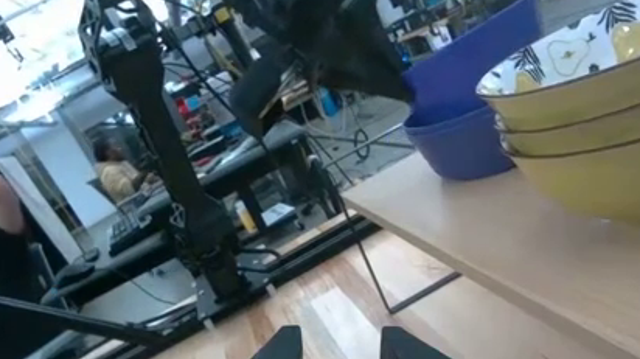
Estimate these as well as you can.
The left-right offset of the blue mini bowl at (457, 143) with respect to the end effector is 103 mm right.
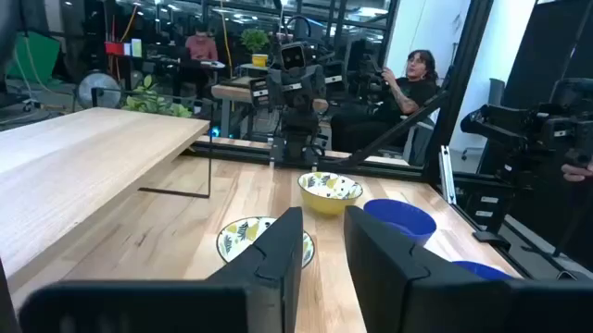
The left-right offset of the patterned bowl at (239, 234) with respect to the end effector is 90 mm left.
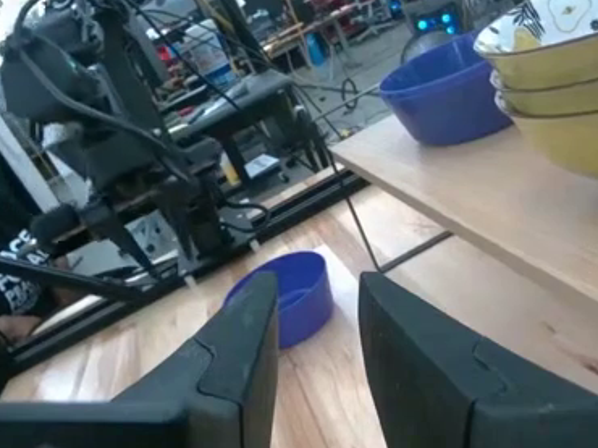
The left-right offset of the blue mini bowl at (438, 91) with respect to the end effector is 104 mm right.
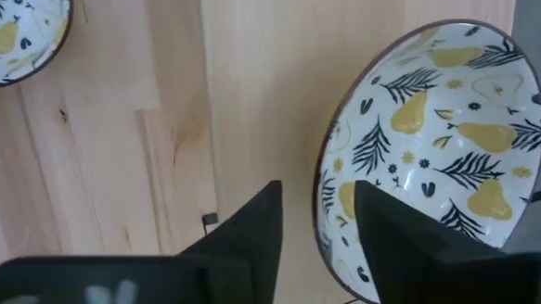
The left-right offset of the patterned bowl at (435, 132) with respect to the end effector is 67 mm right.
